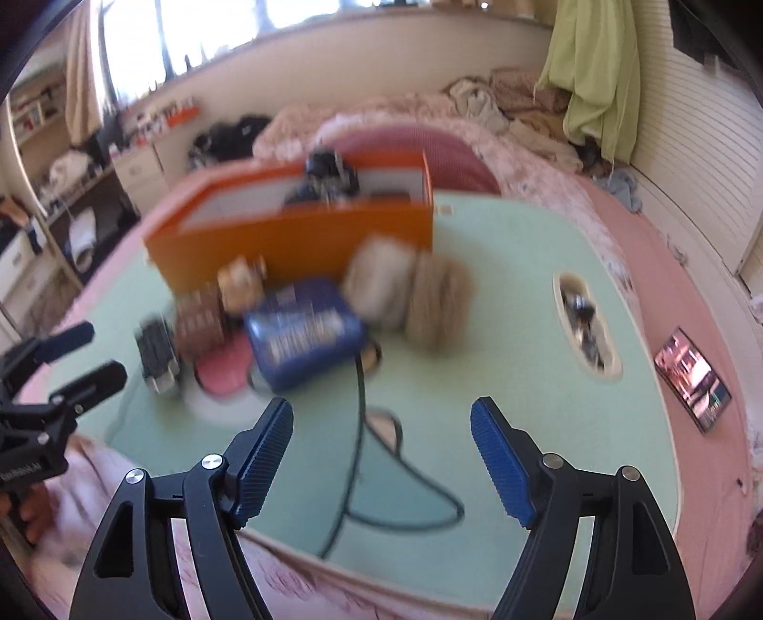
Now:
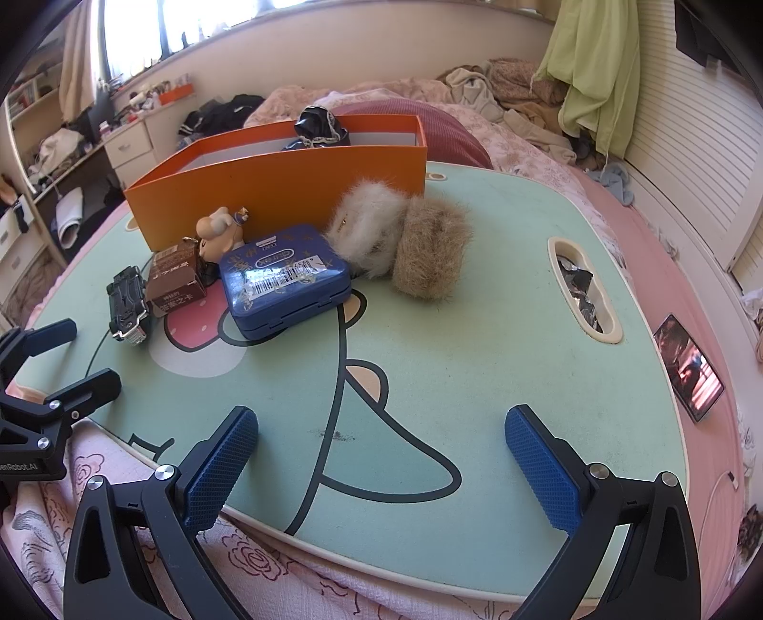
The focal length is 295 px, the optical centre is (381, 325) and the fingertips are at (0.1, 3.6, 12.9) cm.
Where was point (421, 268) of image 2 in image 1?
[431, 326]
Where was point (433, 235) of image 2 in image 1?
[441, 295]
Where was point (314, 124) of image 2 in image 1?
[323, 168]
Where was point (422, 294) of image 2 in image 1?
[433, 345]
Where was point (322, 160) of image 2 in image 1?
[334, 219]
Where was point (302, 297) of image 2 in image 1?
[322, 351]
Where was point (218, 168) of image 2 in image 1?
[234, 222]
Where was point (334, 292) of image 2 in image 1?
[351, 344]
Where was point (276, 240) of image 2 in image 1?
[295, 294]
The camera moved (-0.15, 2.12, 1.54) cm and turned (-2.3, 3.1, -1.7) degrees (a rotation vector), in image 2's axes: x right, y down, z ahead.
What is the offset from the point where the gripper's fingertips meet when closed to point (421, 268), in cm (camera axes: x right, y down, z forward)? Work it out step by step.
Match in image 1: (431, 326)
Lens distortion: small
Without the rotation = (431, 326) rotated by (2.3, -3.1, 1.7) degrees = (415, 315)
Parallax in y = 315 - 268 = 47 px
Pixels from centre = 315 - 325 = -10 px
Depth = (focal length * move down - pixels from centre * move ahead) / parallax = (295 * 2.12 - (-10) * 1.54) / 47 = (625.4 - (-15.4)) / 47 = 640.8 / 47 = 13.6 cm
Right of the camera = (x - centre x) * depth / focal length = (421 - 381) * 13.6 / 295 = 1.8 cm
Down from the camera = (y - centre y) * depth / focal length = (268 - 325) * 13.6 / 295 = -2.6 cm
From the fingertips = (right, down, depth) - fingertips = (1.8, -2.6, 13.6) - (0.1, 3.6, 12.9) = (1.7, -6.2, 0.7) cm
Between the fingers? no
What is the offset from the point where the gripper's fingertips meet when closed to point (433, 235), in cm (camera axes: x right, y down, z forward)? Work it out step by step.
Match in image 1: (441, 295)
Lens distortion: small
Without the rotation = (441, 295) rotated by (2.3, -3.1, 1.7) degrees = (426, 285)
Parallax in y = 285 - 235 = 50 px
Pixels from centre = 285 - 325 = -40 px
Depth = (focal length * move down - pixels from centre * move ahead) / parallax = (295 * 2.12 - (-40) * 1.54) / 50 = (625.4 - (-61.6)) / 50 = 687 / 50 = 13.7 cm
Right of the camera: about 2.6 cm
Down from the camera: about -4.4 cm
From the fingertips = (right, down, depth) - fingertips = (2.6, -4.4, 13.7) - (0.1, 3.6, 12.9) = (2.5, -8.0, 0.8) cm
Between the fingers? no
